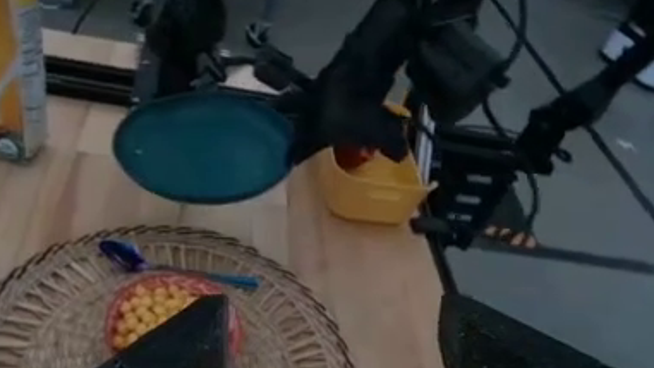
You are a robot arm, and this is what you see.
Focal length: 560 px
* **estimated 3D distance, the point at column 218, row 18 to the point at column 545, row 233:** 2.00 m
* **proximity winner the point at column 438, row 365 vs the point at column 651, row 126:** the point at column 438, row 365
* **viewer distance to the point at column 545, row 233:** 2.38 m
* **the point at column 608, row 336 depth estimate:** 2.00 m
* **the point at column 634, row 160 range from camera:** 3.15 m
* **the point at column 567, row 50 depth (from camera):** 4.04 m
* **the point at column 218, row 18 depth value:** 0.72 m
